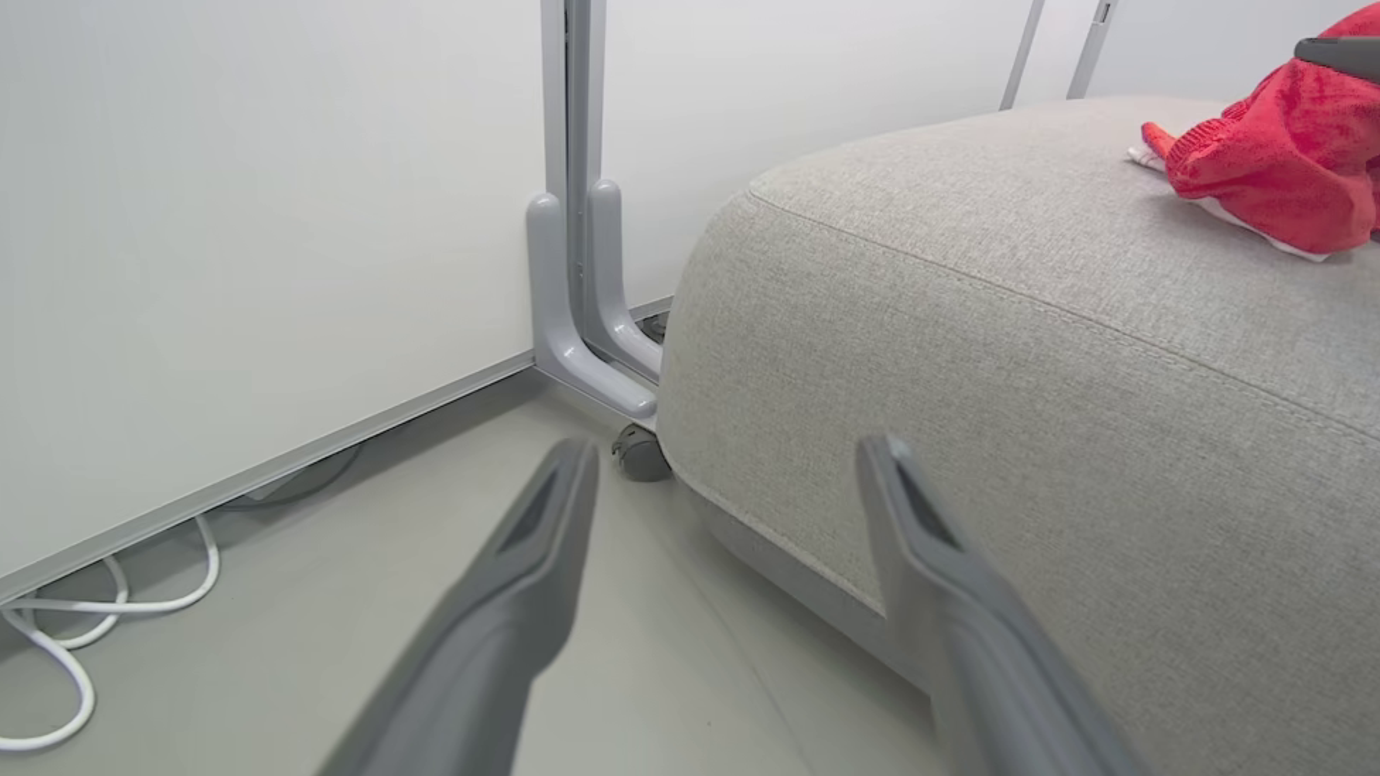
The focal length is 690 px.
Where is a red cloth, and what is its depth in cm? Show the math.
Position in the image: (1331, 163)
Edge pixels: (1288, 242), (1343, 74)
Apparent size = √((1343 - 1288)² + (242 - 74)²) = 177 px
True size ≈ 8.8 cm
Depth = focal length · true size / apparent size = 690 · 8.8 / 177 = 34.3 cm
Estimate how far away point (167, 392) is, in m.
0.469
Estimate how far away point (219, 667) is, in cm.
48.3
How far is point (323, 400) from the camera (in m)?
0.567
